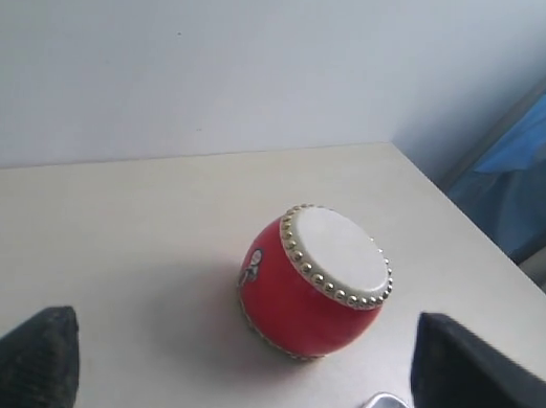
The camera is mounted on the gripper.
Not the length, the width: how wide is the red drum @ 315,281? Tell me briefly. Answer: The true width of the red drum @ 315,281 is 14.3 centimeters.
depth from camera for the red drum @ 315,281
Use a full sentence. Answer: The photo places the red drum @ 315,281 at a depth of 43.7 centimeters.
